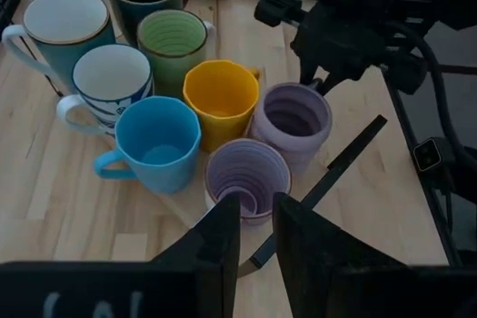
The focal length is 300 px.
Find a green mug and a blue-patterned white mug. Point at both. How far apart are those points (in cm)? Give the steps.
Green mug: pixel (175, 35), depth ≈ 37.6 cm
Blue-patterned white mug: pixel (111, 72), depth ≈ 32.2 cm
Gap across the image ≈ 8.7 cm
Depth gap = 37.6 - 32.2 = 5.4 cm
Total distance = √(gap across the image² + depth gap²) = √(8.7² + 5.4²) = 10.2 cm
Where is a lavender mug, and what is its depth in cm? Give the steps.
Pixel: (293, 116)
Edge pixels: (263, 99), (321, 145)
Apparent size = √((321 - 263)² + (145 - 99)²) = 74 px
Actual size ≈ 8.1 cm
Depth = focal length · actual size / apparent size = 300 · 8.1 / 74 = 32.8 cm
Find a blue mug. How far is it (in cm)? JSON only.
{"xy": [157, 132], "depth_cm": 36.5}
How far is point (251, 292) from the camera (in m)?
0.364
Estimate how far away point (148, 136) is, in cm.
36.3
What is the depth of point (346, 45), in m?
0.252
